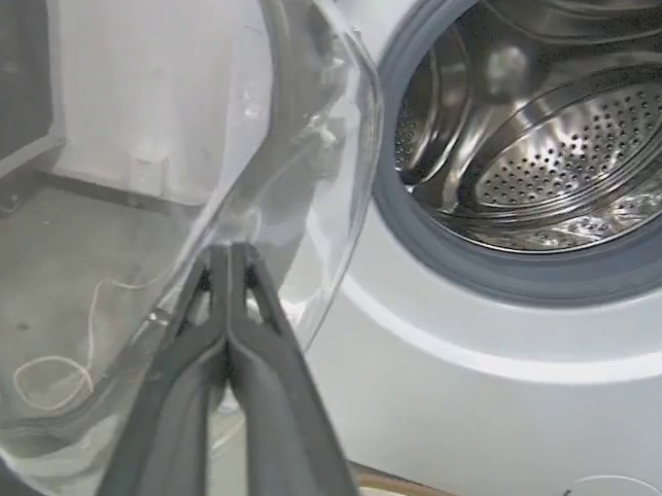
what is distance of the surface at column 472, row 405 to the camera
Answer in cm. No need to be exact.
about 59 centimetres

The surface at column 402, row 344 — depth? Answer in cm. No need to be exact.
about 57 centimetres

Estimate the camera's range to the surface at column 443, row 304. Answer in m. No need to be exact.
about 0.56 metres

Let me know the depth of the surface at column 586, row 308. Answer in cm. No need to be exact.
about 53 centimetres

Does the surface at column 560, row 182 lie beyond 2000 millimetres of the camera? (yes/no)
no

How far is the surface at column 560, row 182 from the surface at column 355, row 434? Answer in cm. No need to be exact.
about 49 centimetres

